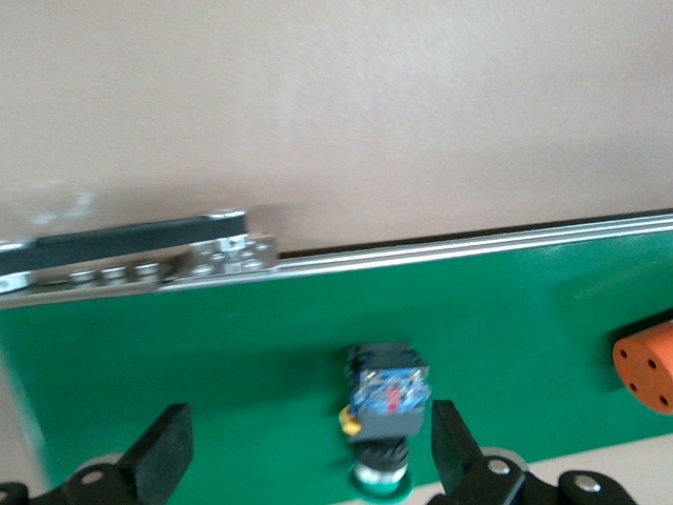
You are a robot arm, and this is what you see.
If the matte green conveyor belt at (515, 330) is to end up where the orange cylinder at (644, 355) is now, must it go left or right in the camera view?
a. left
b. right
b
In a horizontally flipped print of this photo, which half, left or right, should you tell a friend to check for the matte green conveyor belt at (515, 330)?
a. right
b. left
b
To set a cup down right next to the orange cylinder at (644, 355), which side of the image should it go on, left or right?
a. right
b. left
a
